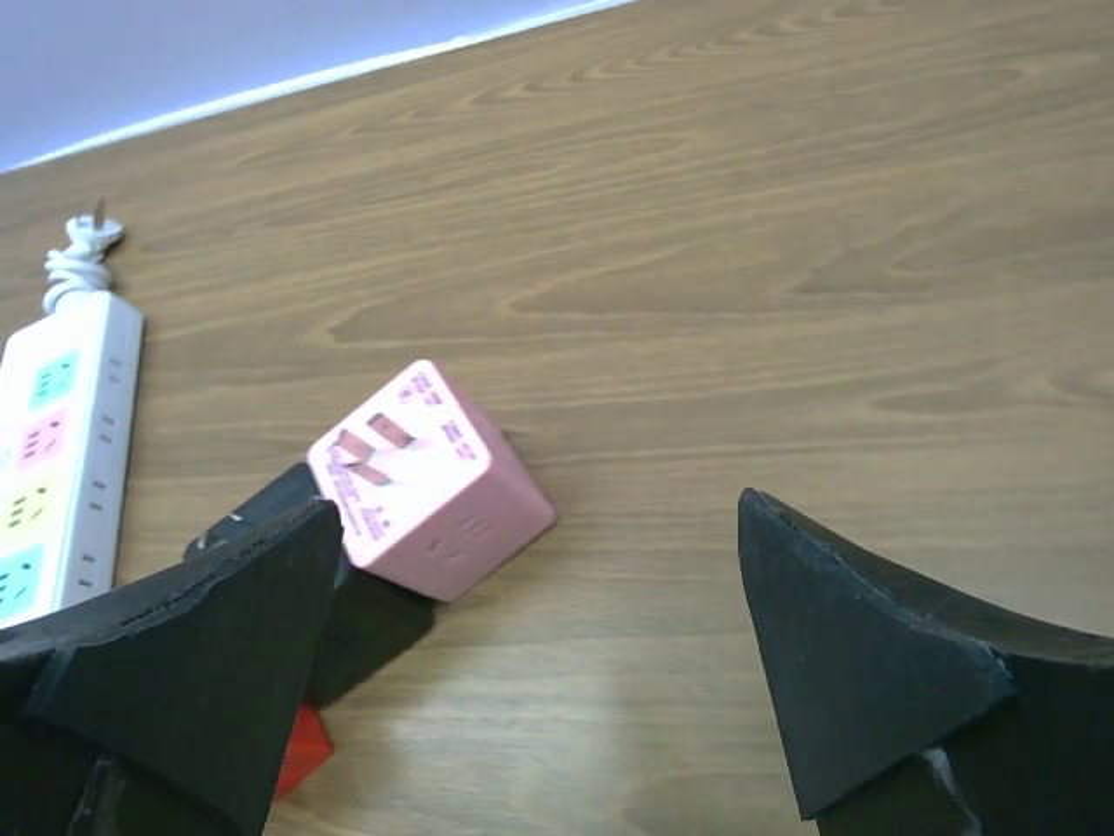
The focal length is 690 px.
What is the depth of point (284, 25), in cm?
50.1
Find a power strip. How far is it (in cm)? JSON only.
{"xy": [72, 364], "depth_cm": 38.9}
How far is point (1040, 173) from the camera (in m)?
0.275
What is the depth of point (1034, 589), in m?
0.208
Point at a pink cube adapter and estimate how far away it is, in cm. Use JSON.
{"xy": [439, 500], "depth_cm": 22.5}
